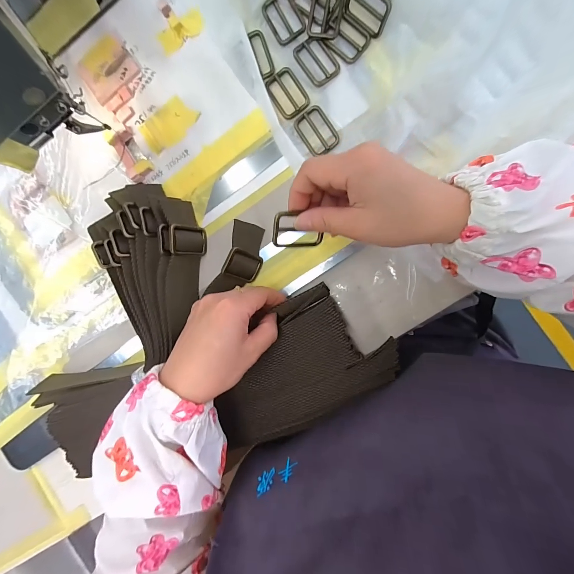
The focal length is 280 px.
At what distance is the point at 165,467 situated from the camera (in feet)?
0.633

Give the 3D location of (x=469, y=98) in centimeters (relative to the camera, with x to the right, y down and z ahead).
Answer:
(15.8, -16.2, 24.1)

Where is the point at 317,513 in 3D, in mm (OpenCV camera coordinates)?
(18, 134, 165)

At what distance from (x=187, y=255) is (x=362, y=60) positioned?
0.249m

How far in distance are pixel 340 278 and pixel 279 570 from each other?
0.718ft

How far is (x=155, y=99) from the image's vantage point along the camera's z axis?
293 mm

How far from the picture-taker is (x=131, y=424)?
19.4 cm

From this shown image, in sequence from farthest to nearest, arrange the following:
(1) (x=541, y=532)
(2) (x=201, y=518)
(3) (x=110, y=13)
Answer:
(3) (x=110, y=13), (2) (x=201, y=518), (1) (x=541, y=532)

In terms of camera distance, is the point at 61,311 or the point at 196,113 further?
the point at 61,311

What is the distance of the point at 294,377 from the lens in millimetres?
263

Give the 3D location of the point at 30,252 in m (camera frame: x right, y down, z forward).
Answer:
(-0.293, -0.039, 0.319)

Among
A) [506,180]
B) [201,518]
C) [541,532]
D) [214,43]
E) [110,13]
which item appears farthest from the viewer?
[110,13]

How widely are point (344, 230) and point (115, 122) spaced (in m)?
0.278

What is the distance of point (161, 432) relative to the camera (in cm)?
18.7

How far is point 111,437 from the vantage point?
0.668 feet

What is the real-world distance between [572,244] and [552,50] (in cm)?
15.9

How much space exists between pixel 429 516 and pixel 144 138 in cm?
38.4

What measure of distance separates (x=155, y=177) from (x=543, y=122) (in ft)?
1.155

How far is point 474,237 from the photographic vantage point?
0.557ft

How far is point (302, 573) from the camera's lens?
0.146 metres

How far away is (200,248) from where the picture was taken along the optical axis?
0.288 meters

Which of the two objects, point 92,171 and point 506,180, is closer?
point 506,180

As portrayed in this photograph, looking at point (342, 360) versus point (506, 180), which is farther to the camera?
point (342, 360)
